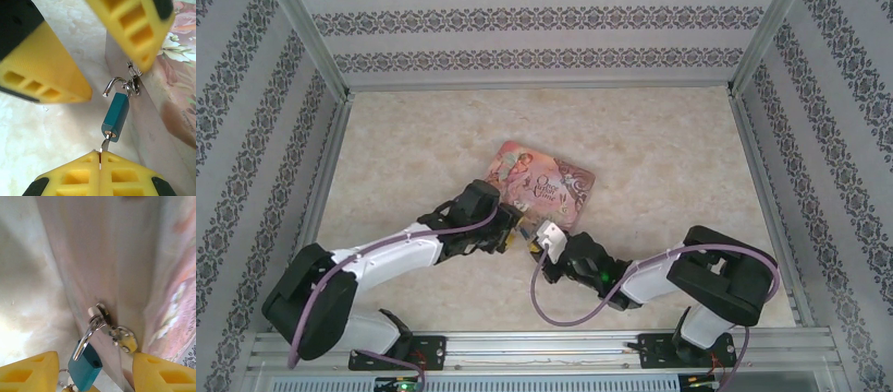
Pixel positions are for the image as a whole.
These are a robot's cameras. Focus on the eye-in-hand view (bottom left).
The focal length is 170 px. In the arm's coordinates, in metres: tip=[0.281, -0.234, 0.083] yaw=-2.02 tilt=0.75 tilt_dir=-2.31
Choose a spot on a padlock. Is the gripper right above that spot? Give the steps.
Padlock: at (85, 369)
Going straight down, the gripper lands at: (39, 303)
Gap right in the image ≈ -0.002 m
Gap up in the image ≈ -0.016 m
Image right, in the arm's axes = (cos(yaw), sin(yaw)) = (cos(-2.02), sin(-2.02)) = (-0.434, -0.901)
Image up, in the arm's axes = (-sin(yaw), cos(yaw)) = (0.901, -0.434)
Move = gap right × image right + gap up × image up = -0.002 × (-0.434, -0.901) + (-0.016) × (0.901, -0.434) = (-0.014, 0.009) m
Target = tip + move = (0.281, -0.234) + (-0.014, 0.009) = (0.267, -0.225) m
Length of the move = √((-0.014)² + 0.009²) = 0.017 m
Lined up (within 0.02 m)? 0.017 < 0.02, so yes
